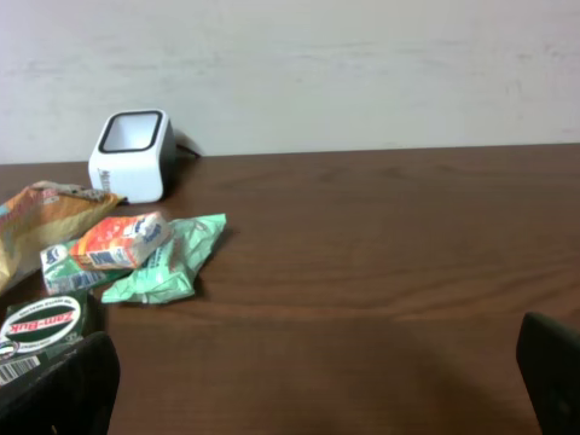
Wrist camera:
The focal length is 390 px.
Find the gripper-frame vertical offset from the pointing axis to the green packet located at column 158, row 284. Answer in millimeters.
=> down: 115
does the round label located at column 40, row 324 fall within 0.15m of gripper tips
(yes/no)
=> No
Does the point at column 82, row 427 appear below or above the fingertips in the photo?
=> Below
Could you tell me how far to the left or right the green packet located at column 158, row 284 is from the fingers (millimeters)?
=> left: 124
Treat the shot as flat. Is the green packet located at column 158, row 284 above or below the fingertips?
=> Above
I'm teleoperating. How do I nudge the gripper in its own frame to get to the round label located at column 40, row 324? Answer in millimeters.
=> left: 207, down: 130, forward: 165
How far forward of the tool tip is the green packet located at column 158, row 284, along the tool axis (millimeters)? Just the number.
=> 199
